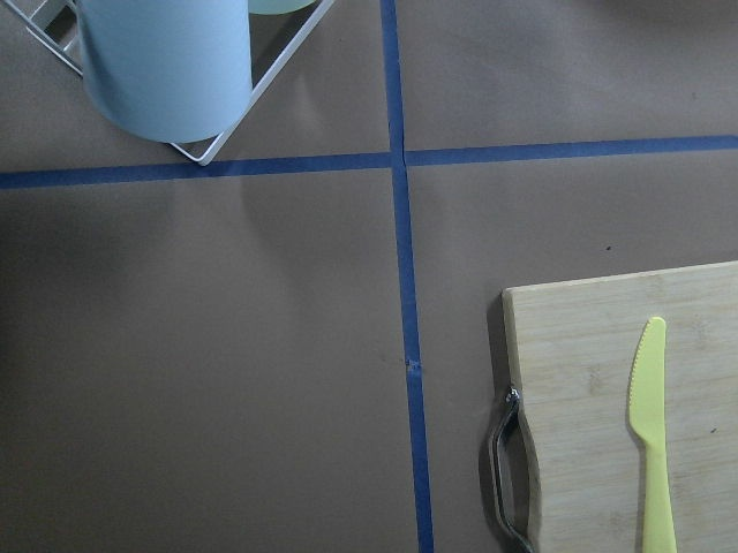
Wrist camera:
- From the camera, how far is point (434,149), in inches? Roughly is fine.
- 13 in
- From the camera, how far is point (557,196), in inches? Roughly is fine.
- 14 in
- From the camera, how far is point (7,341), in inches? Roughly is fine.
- 12 in
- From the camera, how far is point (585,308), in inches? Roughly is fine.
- 13 in
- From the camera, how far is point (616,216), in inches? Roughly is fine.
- 14 in
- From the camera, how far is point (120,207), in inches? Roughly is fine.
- 13 in
